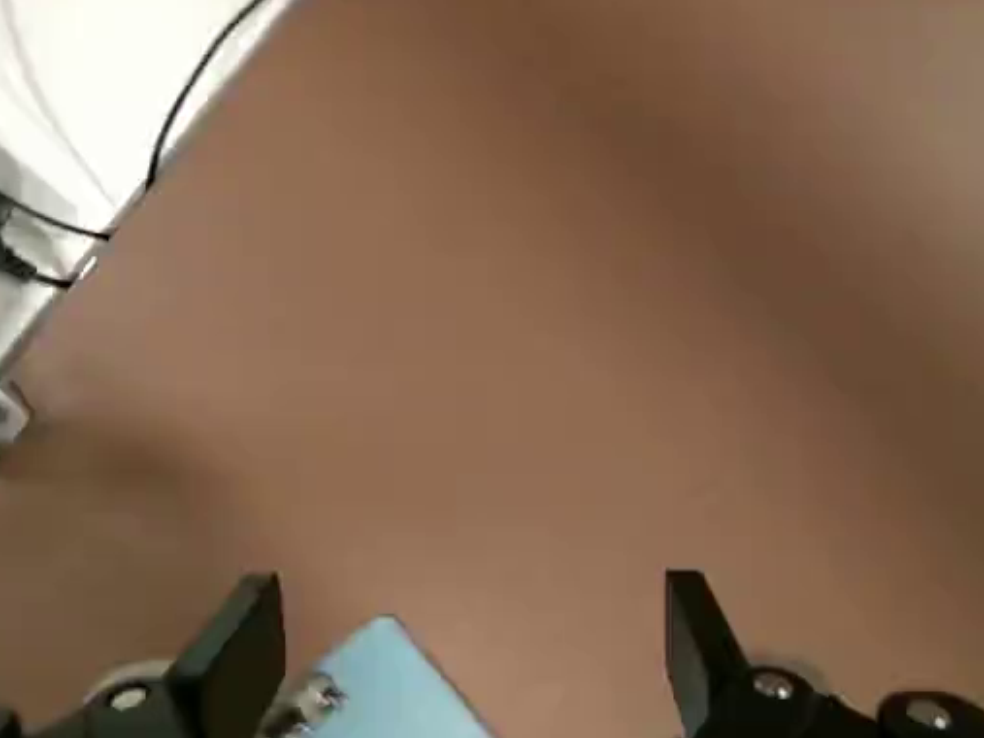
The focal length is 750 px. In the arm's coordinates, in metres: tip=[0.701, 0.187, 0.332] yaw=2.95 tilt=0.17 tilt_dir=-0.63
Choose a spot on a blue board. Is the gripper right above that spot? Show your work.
Blue board: at (385, 719)
Spot straight below the gripper: (586, 386)
Offset right in the image ≈ -0.129 m
Offset up in the image ≈ -0.219 m
Image right, in the arm's axes = (cos(yaw), sin(yaw)) = (cos(2.95), sin(2.95)) = (-0.982, 0.190)
Image up, in the arm's axes = (-sin(yaw), cos(yaw)) = (-0.190, -0.982)
Move = offset right × image right + offset up × image up = -0.129 × (-0.982, 0.190) + (-0.219) × (-0.190, -0.982) = (0.168, 0.191) m
Target = tip + move = (0.701, 0.187) + (0.168, 0.191) = (0.869, 0.378) m
Distance to move = √(0.168² + 0.191²) = 0.254 m
Lined up (within 0.02 m)? 0.254 ≥ 0.02, so no
